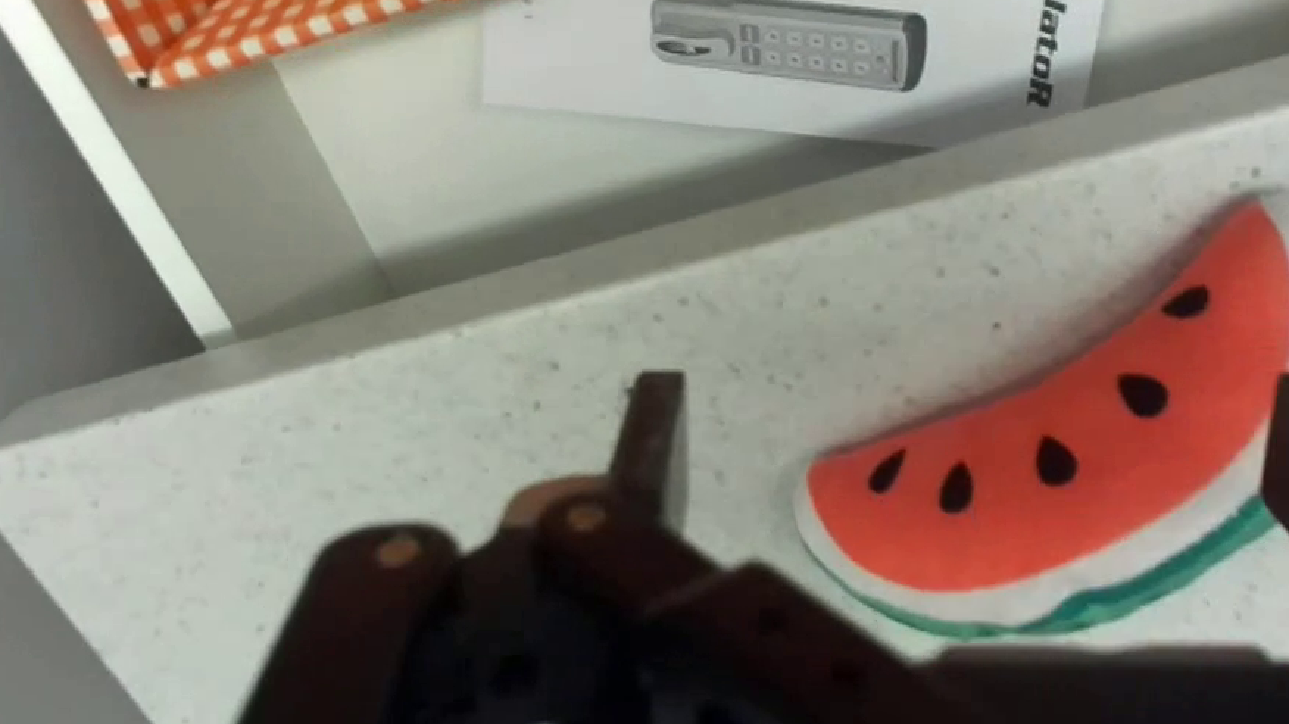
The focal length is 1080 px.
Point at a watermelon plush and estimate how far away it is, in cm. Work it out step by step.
Position in the image: (1030, 514)
Opposite edges: (1067, 365), (1194, 575)
Apparent size = √((1194 − 1067)² + (575 − 365)²) = 245 px
Real size ≈ 4.7 cm
Depth = focal length × real size / apparent size = 1080 × 4.7 / 245 = 20.7 cm
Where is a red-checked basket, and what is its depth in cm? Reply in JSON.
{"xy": [206, 3], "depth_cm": 32.3}
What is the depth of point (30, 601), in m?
0.386
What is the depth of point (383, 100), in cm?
40.4
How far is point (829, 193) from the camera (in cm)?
25.8
